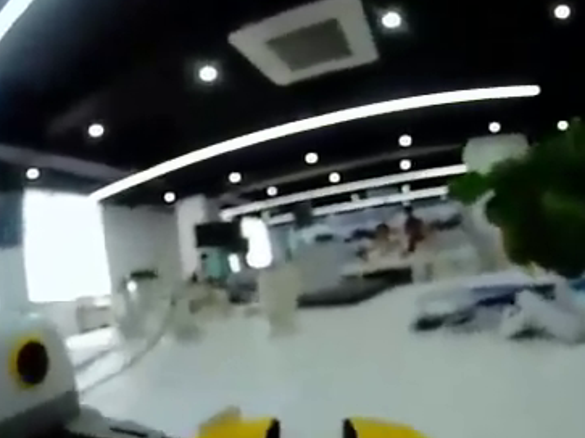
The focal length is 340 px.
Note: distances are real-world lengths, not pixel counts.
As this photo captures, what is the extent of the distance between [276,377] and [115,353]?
0.445 metres

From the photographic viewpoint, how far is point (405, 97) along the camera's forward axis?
13.329ft

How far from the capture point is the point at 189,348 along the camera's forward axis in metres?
0.619

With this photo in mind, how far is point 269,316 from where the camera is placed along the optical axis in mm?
654

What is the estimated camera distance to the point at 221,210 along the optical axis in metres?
5.649

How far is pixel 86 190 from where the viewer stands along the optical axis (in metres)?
4.789

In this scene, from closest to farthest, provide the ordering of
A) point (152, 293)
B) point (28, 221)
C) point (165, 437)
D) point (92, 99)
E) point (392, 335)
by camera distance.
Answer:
point (165, 437) → point (392, 335) → point (152, 293) → point (92, 99) → point (28, 221)

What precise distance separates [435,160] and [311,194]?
211.9cm

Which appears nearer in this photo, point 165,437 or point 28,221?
point 165,437

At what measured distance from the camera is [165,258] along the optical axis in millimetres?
5817

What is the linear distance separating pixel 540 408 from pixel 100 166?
212.61 inches

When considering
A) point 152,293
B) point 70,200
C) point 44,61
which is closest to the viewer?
point 152,293

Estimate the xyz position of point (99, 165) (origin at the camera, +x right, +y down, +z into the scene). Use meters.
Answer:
(-2.861, -0.884, 4.494)

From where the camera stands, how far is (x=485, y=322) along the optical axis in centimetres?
44.3

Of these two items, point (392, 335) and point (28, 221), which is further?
point (28, 221)

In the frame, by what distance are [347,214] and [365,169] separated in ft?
2.629

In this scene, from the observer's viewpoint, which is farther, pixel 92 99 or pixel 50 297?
pixel 50 297

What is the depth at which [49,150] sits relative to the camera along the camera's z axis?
3.680 metres

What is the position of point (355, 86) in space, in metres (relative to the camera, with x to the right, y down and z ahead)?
(0.721, -1.591, 3.808)

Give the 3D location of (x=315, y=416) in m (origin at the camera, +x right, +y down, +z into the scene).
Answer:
(0.019, 0.172, 0.264)

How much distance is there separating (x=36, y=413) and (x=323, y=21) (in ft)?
9.210

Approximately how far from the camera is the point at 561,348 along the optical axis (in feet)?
0.881

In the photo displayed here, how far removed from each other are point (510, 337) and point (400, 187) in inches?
202.96
